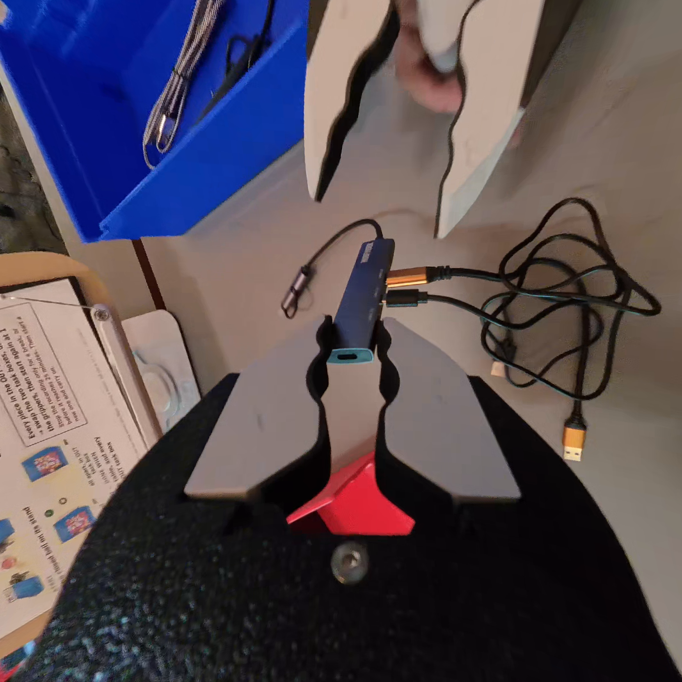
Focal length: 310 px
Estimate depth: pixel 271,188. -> about 0.33 meters
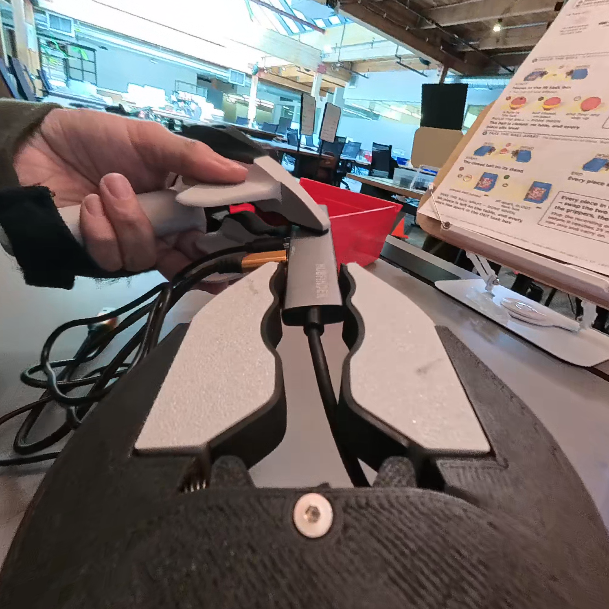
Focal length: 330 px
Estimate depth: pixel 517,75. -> about 0.45 meters
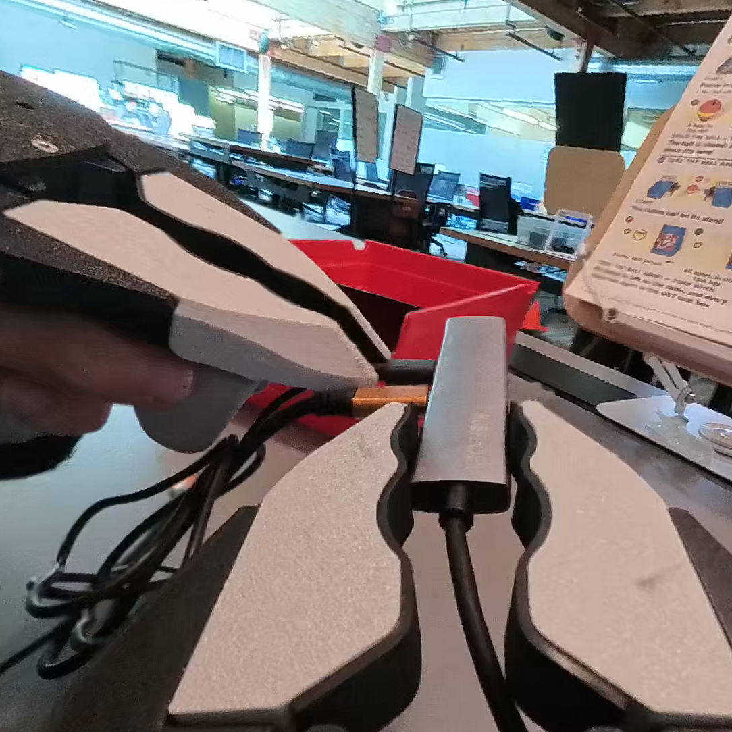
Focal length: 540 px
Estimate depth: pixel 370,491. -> about 0.10 meters
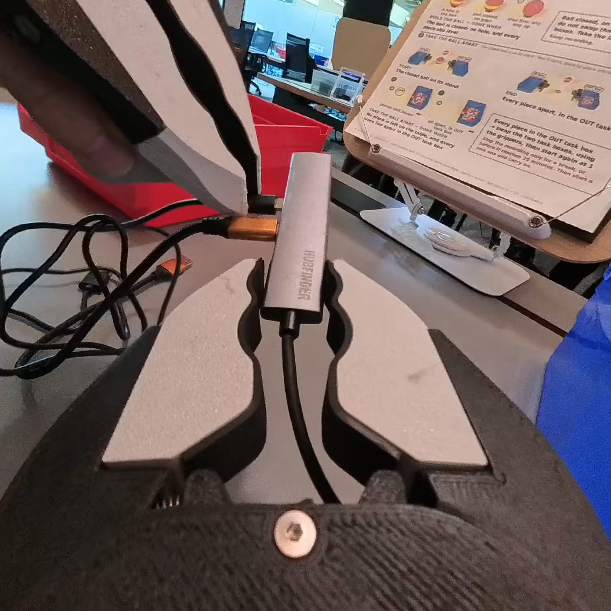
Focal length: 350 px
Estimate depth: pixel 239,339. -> about 0.09 meters
